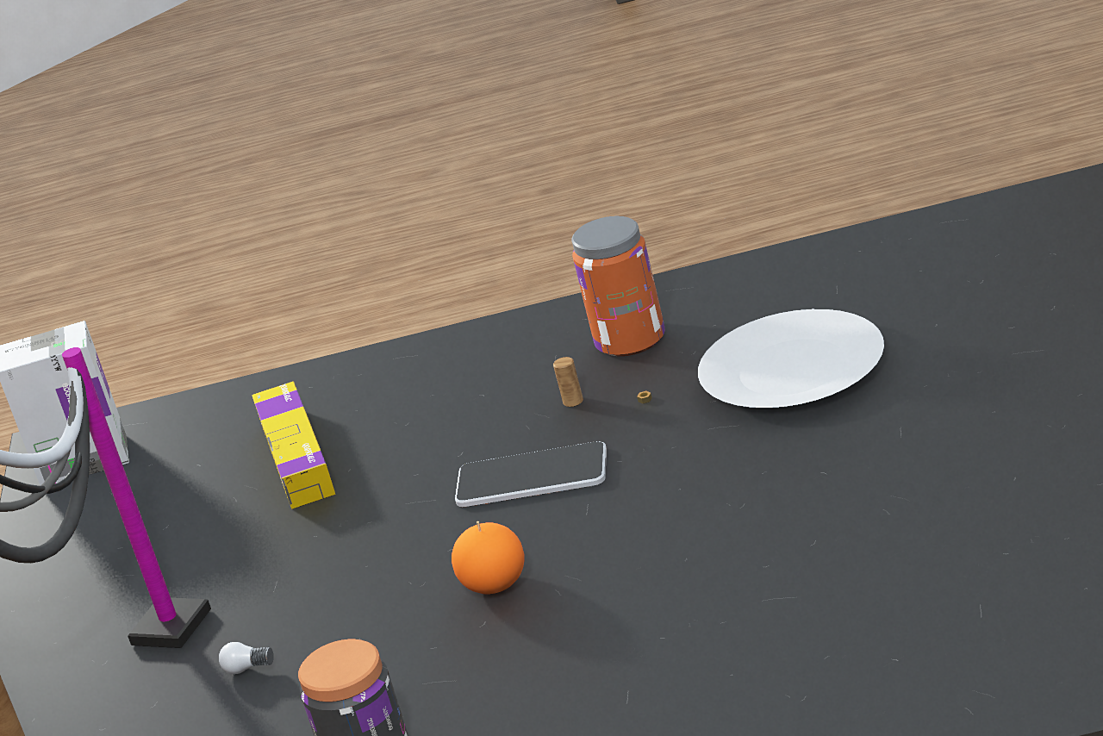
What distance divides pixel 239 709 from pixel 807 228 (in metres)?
2.219

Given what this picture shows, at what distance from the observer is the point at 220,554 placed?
2.540m

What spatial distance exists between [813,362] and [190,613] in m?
0.684

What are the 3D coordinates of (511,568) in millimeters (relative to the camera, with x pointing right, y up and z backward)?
(-37, -186, -2341)

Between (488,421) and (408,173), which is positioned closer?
(488,421)

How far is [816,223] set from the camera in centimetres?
433.2

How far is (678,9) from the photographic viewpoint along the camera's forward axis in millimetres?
5322

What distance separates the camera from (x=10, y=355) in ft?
8.850

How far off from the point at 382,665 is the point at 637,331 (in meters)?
0.649

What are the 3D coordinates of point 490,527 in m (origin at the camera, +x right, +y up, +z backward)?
(-0.057, -0.149, -2.353)

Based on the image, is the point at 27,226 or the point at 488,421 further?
the point at 27,226

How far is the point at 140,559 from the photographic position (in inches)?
94.19

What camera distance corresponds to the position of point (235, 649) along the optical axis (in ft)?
7.659

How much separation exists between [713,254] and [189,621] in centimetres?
204.7

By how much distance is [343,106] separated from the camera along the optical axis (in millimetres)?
5271

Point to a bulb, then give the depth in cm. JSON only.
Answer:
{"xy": [243, 657], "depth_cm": 233.2}

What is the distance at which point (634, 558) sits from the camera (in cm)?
236.8

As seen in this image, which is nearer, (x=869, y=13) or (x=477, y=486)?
(x=477, y=486)
